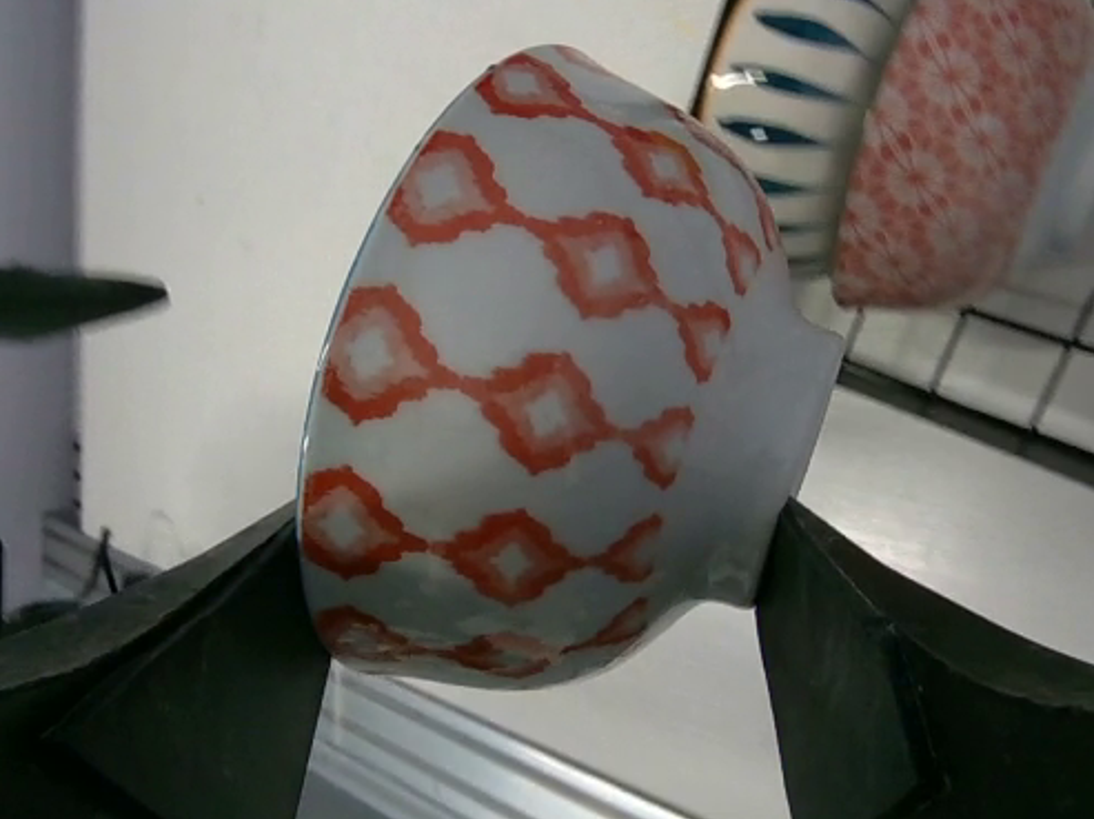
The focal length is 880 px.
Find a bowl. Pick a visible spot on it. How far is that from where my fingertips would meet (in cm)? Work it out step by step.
Where the fingertips would meet: at (547, 505), depth ≈ 14.9 cm
Bowl: at (573, 380), depth ≈ 11.0 cm
Forward = object depth - fingertip depth = 11.0 - 14.9 = -3.9 cm
Right of the fingertips ≈ 0.5 cm
Down from the fingertips ≈ -2.0 cm
Distance = sqrt(forward^2 + right^2 + down^2) = sqrt((-3.9)^2 + 0.5^2 + (-2.0)^2) = 4.4 cm
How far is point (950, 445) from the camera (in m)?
0.334
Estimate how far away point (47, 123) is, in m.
0.855
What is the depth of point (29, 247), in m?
0.856
